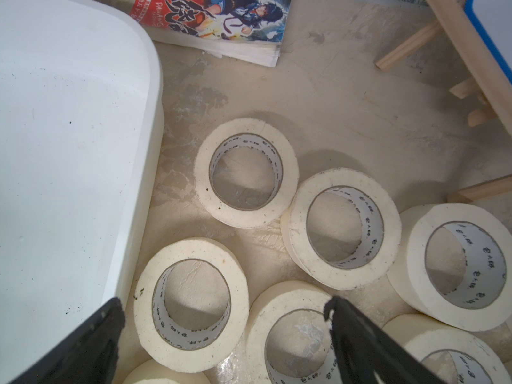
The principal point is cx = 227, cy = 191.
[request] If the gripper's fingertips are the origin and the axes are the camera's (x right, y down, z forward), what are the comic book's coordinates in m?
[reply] 0.009, -0.245, 0.184
